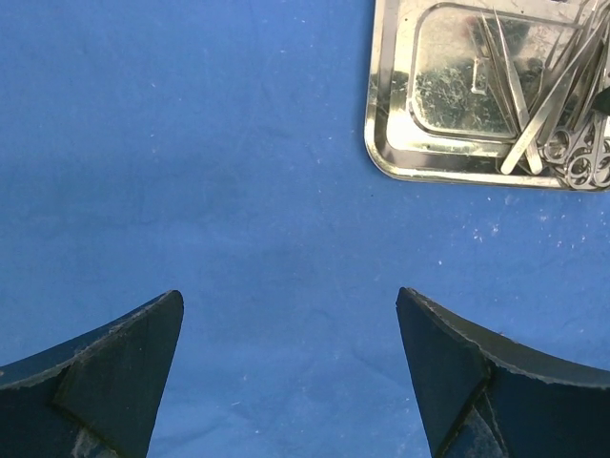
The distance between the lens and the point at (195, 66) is 23.8 centimetres.
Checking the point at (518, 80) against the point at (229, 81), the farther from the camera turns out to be the point at (518, 80).
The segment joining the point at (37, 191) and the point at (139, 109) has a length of 8.3 centimetres.
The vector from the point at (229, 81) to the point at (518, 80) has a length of 21.7 centimetres.
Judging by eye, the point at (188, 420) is 28.1 centimetres from the camera.
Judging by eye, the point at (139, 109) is 23.6 centimetres from the camera.
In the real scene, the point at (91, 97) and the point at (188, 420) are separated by 23.7 centimetres, point to point.
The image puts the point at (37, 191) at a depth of 23.3 centimetres.
